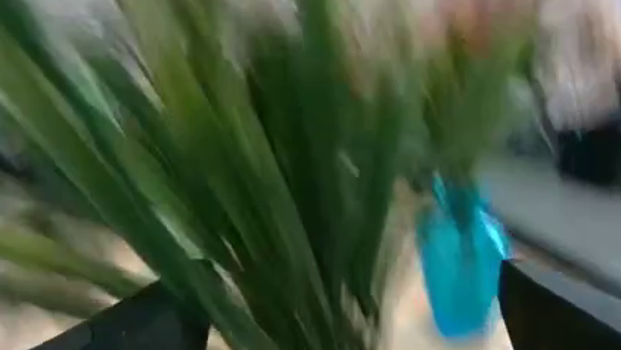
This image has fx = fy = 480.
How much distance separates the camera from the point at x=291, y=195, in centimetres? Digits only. 6.7
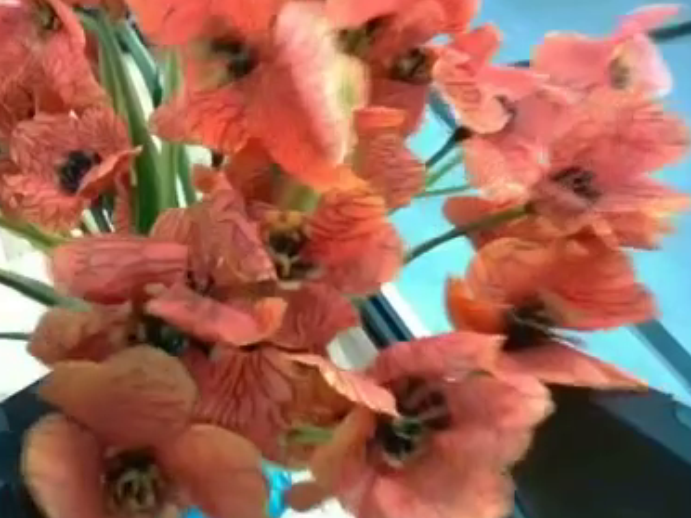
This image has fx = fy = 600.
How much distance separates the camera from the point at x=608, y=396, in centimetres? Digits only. 8.3
